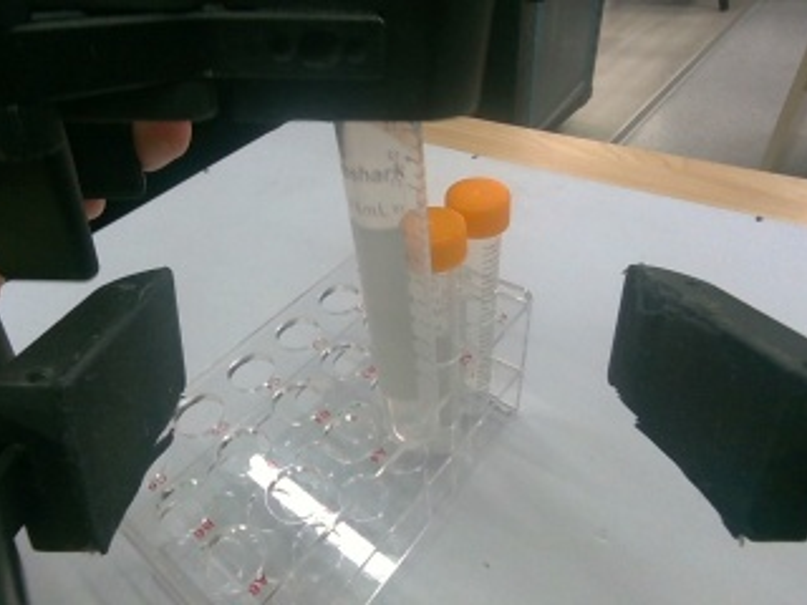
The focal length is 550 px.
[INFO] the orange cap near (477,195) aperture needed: 0.7 inches
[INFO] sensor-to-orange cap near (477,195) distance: 6.8 inches
